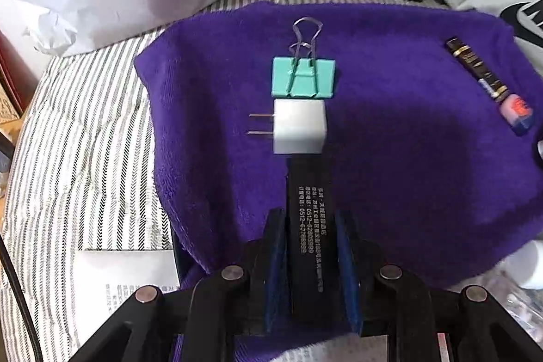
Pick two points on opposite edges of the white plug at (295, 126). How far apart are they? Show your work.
Real size ~ 2.9 cm
Edge pixels: (273, 126), (326, 126)
Apparent size = 326 - 273 = 53 px
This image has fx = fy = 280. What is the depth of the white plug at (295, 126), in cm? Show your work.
Distance = focal length * real size / apparent size = 280 * 2.9 / 53 = 15.3 cm
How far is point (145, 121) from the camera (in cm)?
17.9
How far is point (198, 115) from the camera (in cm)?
16.3
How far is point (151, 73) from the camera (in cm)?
16.3
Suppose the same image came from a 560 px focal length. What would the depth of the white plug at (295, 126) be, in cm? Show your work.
Distance = focal length * real size / apparent size = 560 * 2.9 / 53 = 30.6 cm
